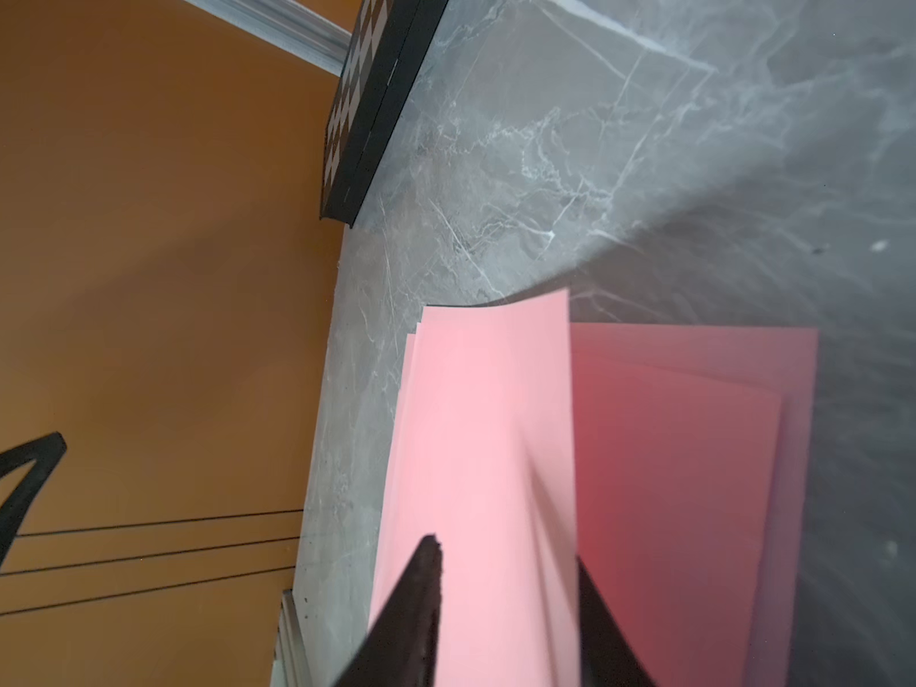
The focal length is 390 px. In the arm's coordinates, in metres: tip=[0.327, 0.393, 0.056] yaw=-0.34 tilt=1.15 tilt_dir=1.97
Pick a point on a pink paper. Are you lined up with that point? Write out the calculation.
Pink paper: pixel (759, 356)
Spot straight below the gripper: (609, 537)
Gap right in the picture ≈ 0.048 m
Gap up in the picture ≈ 0.044 m
Picture right, in the arm's axes = (cos(yaw), sin(yaw)) = (cos(-0.34), sin(-0.34)) = (0.943, -0.333)
Picture up, in the arm's axes = (-sin(yaw), cos(yaw)) = (0.333, 0.943)
Move = gap right · picture right + gap up · picture up = 0.048 · (0.943, -0.333) + 0.044 · (0.333, 0.943) = (0.060, 0.026) m
Target = tip + move = (0.327, 0.393) + (0.060, 0.026) = (0.387, 0.419) m
Distance to move = √(0.060² + 0.026²) = 0.065 m
Lined up (within 0.02 m)? 0.065 ≥ 0.02, so no
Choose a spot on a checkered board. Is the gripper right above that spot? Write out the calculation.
Checkered board: pixel (393, 30)
Spot straight below the gripper: (609, 537)
Gap right in the picture ≈ -0.157 m
Gap up in the picture ≈ 0.332 m
Picture right, in the arm's axes = (cos(yaw), sin(yaw)) = (cos(-0.34), sin(-0.34)) = (0.943, -0.333)
Picture up, in the arm's axes = (-sin(yaw), cos(yaw)) = (0.333, 0.943)
Move = gap right · picture right + gap up · picture up = -0.157 · (0.943, -0.333) + 0.332 · (0.333, 0.943) = (-0.037, 0.365) m
Target = tip + move = (0.327, 0.393) + (-0.037, 0.365) = (0.290, 0.758) m
Distance to move = √((-0.037)² + 0.365²) = 0.367 m
Lined up (within 0.02 m)? 0.367 ≥ 0.02, so no
